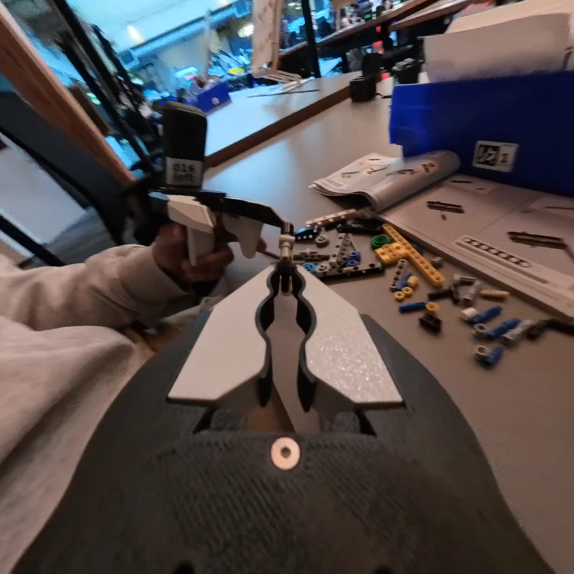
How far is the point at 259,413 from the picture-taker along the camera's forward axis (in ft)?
0.63

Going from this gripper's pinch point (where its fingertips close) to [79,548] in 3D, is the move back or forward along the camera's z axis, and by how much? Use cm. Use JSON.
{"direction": "back", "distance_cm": 11.4}

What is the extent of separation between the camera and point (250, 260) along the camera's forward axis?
1.094 feet

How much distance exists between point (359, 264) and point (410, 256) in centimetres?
4.9

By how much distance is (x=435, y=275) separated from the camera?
0.21m

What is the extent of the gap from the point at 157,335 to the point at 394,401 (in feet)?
1.10

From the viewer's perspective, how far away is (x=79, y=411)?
0.540 feet

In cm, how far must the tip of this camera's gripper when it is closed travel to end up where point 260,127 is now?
77.7

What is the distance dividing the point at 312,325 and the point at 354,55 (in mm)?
3765

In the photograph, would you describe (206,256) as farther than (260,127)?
No

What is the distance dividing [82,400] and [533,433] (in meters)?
0.28

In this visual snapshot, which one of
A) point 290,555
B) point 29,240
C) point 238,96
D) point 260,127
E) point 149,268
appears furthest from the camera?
point 238,96

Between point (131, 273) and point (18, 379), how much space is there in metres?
0.18

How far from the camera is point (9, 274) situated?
27.7cm

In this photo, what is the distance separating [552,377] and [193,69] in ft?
20.31

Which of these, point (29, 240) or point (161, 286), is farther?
point (29, 240)

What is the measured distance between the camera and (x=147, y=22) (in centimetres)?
414.3

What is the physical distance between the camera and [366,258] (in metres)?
0.27

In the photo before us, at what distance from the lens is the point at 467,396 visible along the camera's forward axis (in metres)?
0.15

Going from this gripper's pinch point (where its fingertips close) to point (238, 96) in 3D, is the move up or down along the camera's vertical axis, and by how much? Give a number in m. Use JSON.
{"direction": "up", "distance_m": 1.357}

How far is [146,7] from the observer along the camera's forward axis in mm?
4052

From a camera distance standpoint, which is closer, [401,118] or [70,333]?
[70,333]

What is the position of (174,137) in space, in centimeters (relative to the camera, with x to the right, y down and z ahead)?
(-11.9, -15.8, 25.5)

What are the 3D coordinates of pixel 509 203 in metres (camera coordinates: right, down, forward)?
(0.228, -0.085, 0.246)

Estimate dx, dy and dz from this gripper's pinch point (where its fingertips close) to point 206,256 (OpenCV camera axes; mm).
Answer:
(-91, -20, 117)

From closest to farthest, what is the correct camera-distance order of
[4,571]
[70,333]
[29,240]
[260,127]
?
[4,571] < [70,333] < [29,240] < [260,127]

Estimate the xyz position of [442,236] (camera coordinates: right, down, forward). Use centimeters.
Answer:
(15.6, -5.0, 24.1)
